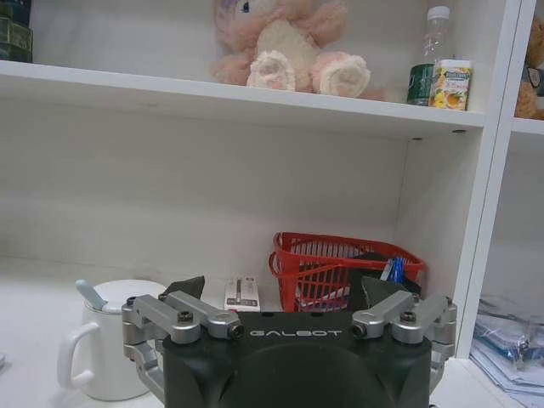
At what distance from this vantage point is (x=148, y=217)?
2.267 feet

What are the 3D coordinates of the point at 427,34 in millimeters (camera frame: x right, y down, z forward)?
(259, -279, 531)

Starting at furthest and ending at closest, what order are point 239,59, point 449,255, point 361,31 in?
point 361,31 > point 239,59 > point 449,255

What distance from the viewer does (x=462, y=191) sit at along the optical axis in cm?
47.2

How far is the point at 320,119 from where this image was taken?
0.52 m

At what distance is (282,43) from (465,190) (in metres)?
0.36

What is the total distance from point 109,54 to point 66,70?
262mm

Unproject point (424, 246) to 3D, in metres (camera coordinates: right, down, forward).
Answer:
(0.269, 0.069, 0.567)

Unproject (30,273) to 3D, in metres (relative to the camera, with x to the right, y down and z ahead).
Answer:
(-0.449, 0.126, 0.624)

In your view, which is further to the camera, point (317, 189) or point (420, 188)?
point (317, 189)

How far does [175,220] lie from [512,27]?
629 mm

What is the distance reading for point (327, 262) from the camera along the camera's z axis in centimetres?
51.1

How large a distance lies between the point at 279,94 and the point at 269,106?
34 mm

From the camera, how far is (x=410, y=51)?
655 millimetres

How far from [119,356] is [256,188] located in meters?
0.42

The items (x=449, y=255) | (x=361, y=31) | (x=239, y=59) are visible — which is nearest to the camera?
(x=449, y=255)

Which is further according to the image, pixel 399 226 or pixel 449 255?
pixel 399 226

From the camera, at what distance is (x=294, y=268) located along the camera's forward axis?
524 mm

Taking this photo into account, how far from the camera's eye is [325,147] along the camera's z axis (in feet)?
2.21

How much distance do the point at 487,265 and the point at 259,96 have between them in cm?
62.0

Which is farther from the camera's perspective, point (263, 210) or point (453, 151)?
point (263, 210)

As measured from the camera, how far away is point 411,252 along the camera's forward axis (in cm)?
61.2

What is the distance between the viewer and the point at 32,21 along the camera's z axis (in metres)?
0.64
